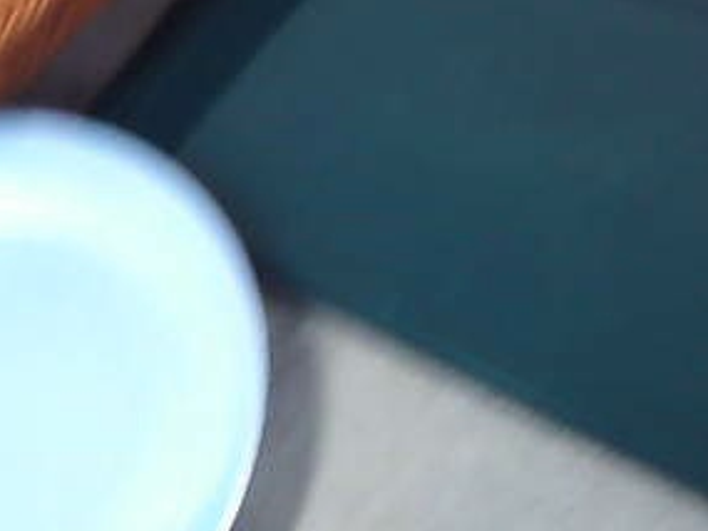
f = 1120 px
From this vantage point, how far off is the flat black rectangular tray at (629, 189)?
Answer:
34.3 centimeters, roughly.
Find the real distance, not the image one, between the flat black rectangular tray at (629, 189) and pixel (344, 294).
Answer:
It comes to 9.1 centimeters.
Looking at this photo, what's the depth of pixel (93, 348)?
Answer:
Pixel (93, 348) sits about 34.1 centimeters away.
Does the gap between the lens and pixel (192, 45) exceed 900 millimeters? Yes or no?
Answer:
no
